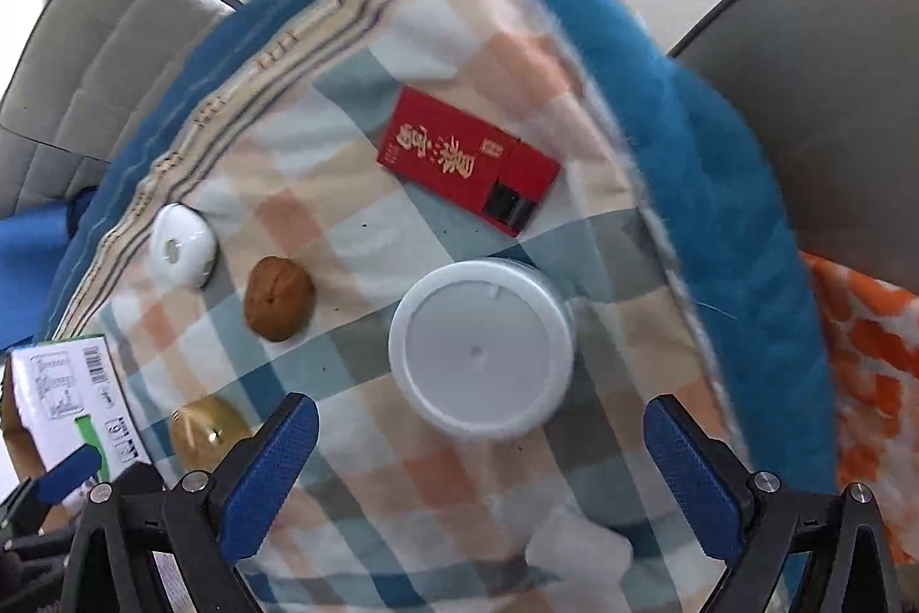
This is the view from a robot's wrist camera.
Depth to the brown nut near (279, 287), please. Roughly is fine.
16 cm

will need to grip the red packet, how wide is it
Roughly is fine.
3 cm

